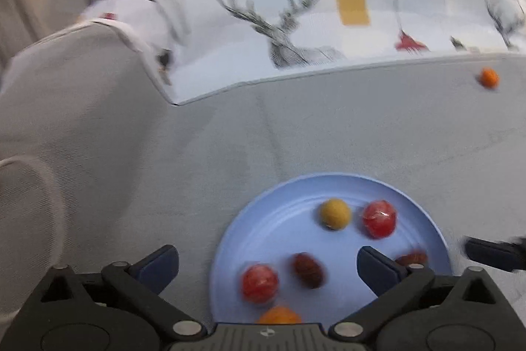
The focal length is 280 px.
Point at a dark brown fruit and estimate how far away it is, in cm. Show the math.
Location: (308, 269)
Endpoints: (297, 278), (319, 261)
Apparent size = √((319 − 297)² + (278 − 261)²) = 28 px
Physical size ≈ 2.3 cm
Depth = focal length × physical size / apparent size = 280 × 2.3 / 28 = 23.0 cm
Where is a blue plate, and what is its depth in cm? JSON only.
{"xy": [418, 210], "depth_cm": 22.3}
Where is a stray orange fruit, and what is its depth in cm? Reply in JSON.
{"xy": [488, 78], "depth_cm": 34.8}
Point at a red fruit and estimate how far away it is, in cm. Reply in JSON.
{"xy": [379, 219], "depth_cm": 22.4}
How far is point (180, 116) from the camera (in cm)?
36.7
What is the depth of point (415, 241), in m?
0.219
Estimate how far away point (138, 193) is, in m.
0.259
